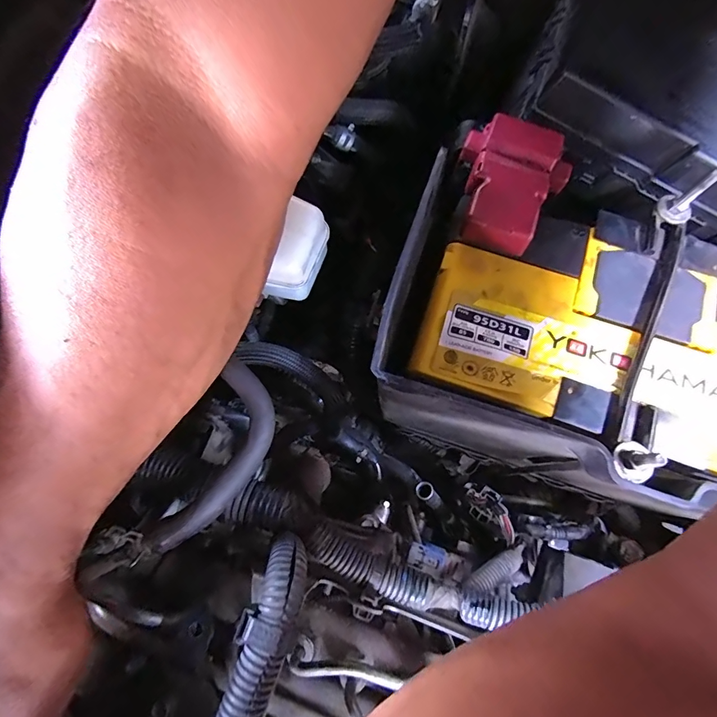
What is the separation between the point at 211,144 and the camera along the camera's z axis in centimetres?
16.2

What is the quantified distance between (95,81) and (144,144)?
2.3 centimetres

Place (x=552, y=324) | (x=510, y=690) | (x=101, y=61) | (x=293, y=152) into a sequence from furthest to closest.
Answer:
(x=552, y=324), (x=293, y=152), (x=101, y=61), (x=510, y=690)

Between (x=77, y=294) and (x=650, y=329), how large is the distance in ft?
1.12

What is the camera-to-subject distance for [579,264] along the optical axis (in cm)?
30.4

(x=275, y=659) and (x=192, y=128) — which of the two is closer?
(x=192, y=128)

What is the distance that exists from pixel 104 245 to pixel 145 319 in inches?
1.22

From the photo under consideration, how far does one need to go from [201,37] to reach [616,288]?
0.983ft

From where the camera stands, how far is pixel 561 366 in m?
0.28

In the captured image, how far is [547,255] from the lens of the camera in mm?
306

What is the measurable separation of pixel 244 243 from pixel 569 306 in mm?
233

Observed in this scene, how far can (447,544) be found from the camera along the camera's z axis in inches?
15.68

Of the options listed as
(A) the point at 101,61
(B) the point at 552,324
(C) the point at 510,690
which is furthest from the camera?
(B) the point at 552,324

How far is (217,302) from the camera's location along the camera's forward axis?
0.18 metres

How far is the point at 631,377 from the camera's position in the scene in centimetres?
27.5

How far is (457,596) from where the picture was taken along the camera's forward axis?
240 millimetres

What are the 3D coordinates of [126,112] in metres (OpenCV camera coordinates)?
(-0.082, -0.088, 0.144)

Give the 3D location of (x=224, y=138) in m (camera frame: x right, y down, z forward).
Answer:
(-0.054, -0.089, 0.164)

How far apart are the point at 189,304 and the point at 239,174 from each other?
5.9 cm

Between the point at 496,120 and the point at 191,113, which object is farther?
the point at 496,120

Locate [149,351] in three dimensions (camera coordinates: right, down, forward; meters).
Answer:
(-0.088, -0.003, 0.173)

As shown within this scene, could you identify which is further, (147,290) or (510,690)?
(147,290)

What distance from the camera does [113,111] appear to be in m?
0.14
